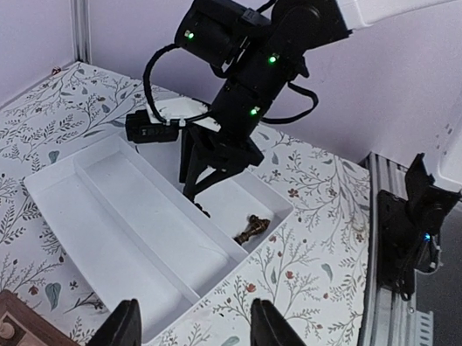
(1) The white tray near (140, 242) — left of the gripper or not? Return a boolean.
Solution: True
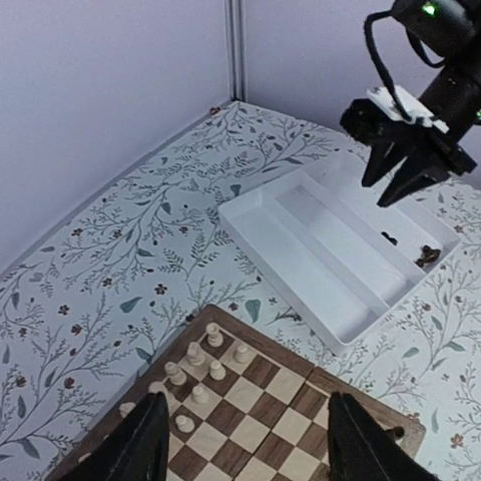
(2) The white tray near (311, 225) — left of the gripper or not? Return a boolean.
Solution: False
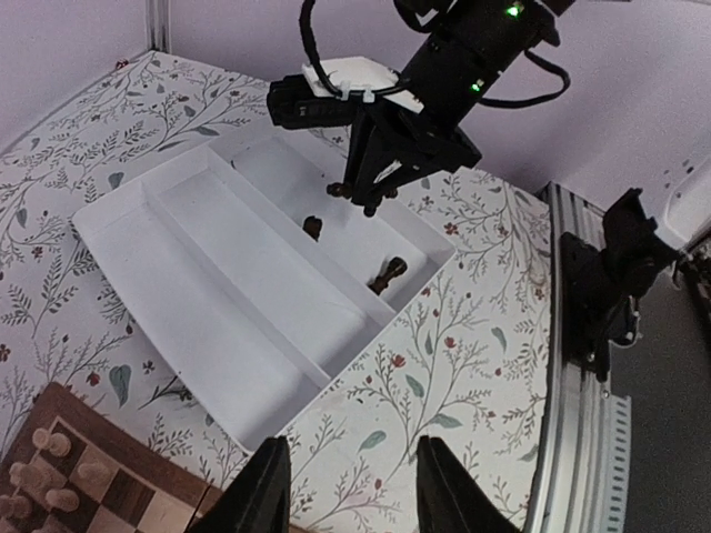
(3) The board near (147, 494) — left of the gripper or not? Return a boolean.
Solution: True
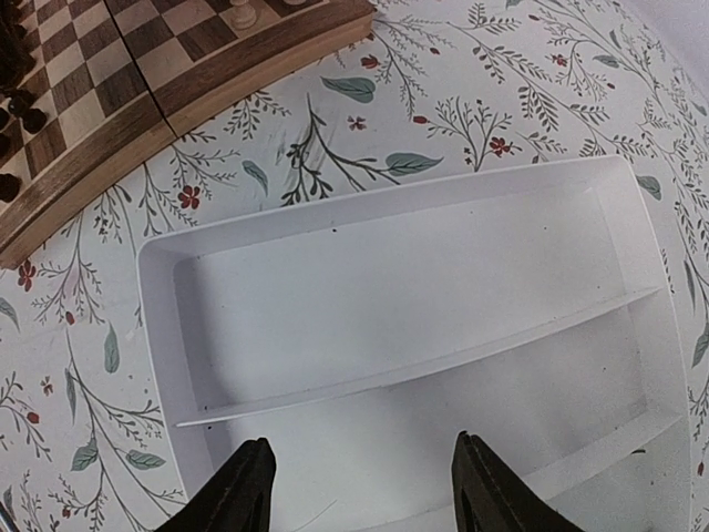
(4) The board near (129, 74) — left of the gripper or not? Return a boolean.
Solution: True
